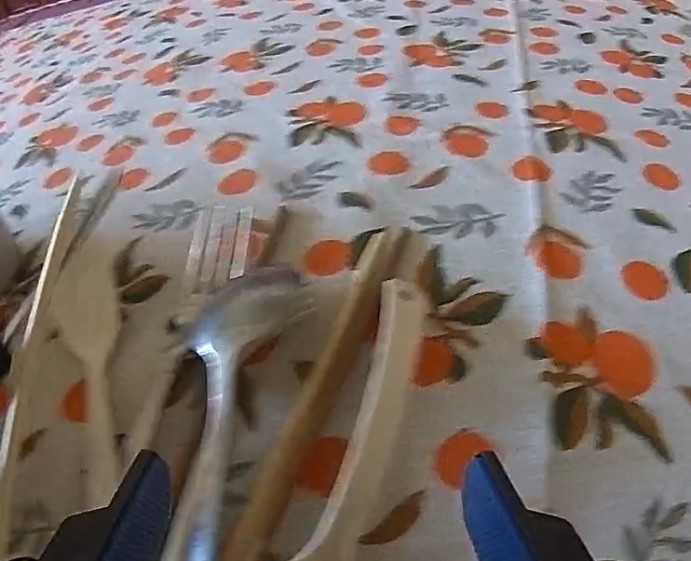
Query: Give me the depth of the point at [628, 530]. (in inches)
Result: 5.6in.
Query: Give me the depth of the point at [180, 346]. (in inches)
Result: Roughly 8.4in.
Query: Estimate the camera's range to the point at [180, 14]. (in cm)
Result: Its depth is about 52.9cm.
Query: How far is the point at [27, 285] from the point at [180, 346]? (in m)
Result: Straight line: 0.106m.
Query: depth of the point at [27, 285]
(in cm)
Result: The camera is 25.5cm from the point at [27, 285].
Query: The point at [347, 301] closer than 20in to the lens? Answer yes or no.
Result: Yes
